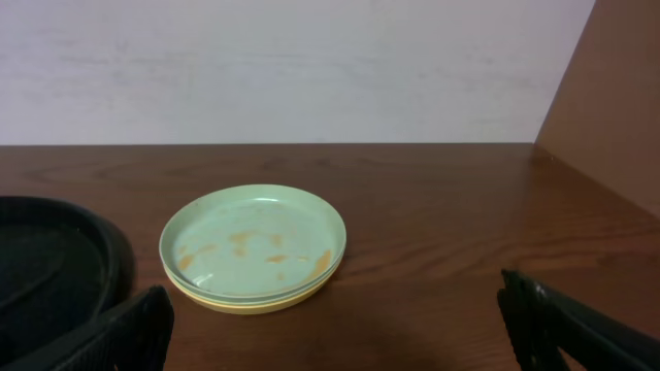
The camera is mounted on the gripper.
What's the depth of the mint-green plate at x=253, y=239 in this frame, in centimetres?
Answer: The mint-green plate at x=253, y=239 sits about 35.7 centimetres away.
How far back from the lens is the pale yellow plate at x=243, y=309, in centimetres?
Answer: Around 27.9 centimetres.
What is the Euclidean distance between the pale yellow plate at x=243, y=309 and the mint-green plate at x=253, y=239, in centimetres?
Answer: The distance is about 9.1 centimetres.
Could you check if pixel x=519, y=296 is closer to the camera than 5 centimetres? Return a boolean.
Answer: False
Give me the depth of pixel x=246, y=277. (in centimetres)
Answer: Around 31.1 centimetres.
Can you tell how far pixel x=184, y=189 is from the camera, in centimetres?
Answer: I'd say 45.7 centimetres.
